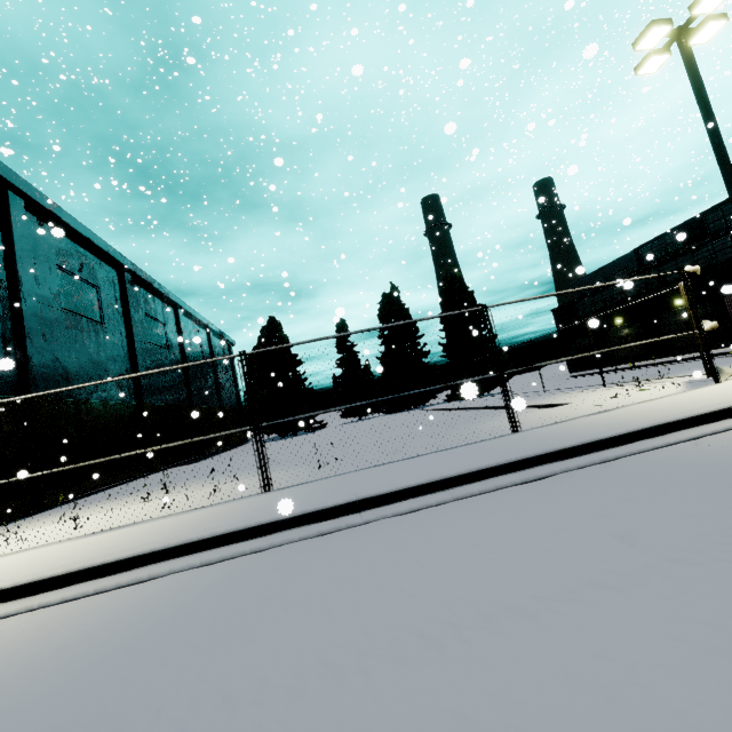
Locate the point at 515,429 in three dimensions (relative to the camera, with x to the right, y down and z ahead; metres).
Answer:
(3.58, 1.52, 8.77)

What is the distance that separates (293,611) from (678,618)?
2715 millimetres

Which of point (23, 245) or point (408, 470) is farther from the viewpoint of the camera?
point (23, 245)

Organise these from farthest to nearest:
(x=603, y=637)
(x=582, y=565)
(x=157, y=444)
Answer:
(x=157, y=444), (x=582, y=565), (x=603, y=637)

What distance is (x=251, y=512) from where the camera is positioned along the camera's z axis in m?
6.00

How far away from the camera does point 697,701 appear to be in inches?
63.2

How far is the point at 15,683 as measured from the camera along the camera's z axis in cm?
294

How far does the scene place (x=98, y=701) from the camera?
250 centimetres

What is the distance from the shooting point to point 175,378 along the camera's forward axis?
34219 mm

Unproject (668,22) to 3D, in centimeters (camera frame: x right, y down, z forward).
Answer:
(827, -939, 1000)

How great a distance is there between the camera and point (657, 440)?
18.9ft

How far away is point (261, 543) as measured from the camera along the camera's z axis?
4867 mm

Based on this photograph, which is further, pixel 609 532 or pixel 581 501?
pixel 581 501

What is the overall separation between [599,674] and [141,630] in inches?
144

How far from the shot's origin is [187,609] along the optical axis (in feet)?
11.9

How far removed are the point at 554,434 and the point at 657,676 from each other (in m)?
5.78

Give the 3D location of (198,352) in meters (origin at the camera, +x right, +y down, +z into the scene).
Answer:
(-19.57, -1.54, 42.75)

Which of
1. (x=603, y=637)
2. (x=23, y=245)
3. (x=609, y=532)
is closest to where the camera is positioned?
(x=603, y=637)

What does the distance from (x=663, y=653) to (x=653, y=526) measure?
1.66 m

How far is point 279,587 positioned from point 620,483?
4.11 m

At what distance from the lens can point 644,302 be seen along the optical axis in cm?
3136

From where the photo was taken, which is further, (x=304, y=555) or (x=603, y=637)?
(x=304, y=555)

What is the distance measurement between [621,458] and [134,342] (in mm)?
29899
